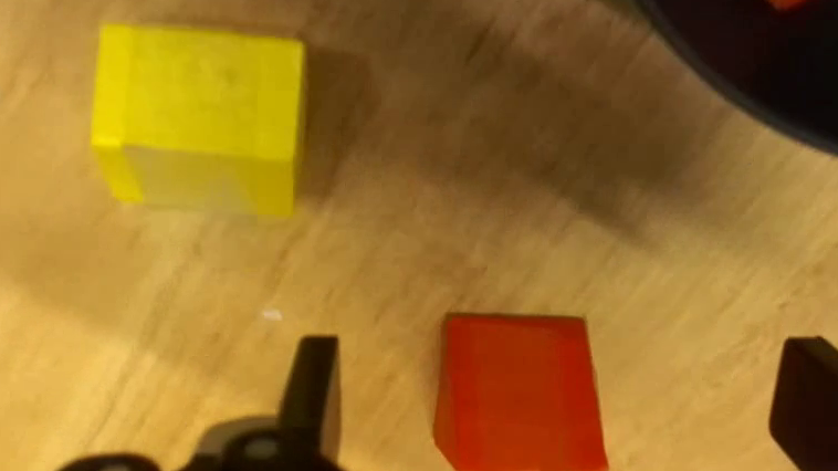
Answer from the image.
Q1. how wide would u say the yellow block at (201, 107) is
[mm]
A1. Maybe 41mm.

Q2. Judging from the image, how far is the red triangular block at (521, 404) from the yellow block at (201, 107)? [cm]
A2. Around 10.9cm, point to point.

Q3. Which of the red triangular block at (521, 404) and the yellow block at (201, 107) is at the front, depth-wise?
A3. Looks like the yellow block.

